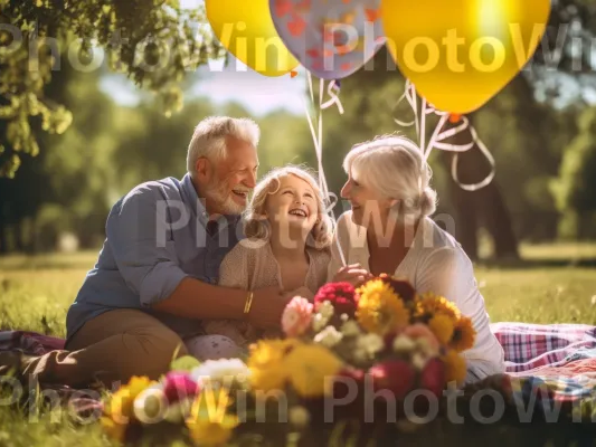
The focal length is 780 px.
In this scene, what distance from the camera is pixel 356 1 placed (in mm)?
4271

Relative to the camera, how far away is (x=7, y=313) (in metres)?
5.95

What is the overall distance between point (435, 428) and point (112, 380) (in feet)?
5.46

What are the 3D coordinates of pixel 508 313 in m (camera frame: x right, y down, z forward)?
(1.69, 0.72, 6.25)

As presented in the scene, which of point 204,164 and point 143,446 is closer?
point 143,446

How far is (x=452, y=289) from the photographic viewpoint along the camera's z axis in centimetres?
360

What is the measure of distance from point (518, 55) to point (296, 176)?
131cm

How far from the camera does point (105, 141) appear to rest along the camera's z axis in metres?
36.6

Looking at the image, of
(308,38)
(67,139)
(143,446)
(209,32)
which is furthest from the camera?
(67,139)

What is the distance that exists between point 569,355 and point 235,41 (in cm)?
274

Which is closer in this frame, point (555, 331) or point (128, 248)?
point (128, 248)

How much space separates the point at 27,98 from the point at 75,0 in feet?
5.51

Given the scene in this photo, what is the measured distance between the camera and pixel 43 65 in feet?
23.4

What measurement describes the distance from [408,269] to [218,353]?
1.00 meters

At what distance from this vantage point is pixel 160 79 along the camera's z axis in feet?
24.1

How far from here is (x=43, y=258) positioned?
19278 mm

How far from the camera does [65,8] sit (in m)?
5.37

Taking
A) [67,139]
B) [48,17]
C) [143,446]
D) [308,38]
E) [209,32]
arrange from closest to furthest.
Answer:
[143,446], [308,38], [48,17], [209,32], [67,139]

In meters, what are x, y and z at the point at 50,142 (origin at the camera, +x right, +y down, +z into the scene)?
(-7.33, -2.41, 23.24)

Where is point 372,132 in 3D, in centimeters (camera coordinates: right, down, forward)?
(195, -237, 2030)

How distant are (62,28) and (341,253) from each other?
2.97 m

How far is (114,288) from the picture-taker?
4087 mm

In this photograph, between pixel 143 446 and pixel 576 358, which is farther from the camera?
pixel 576 358
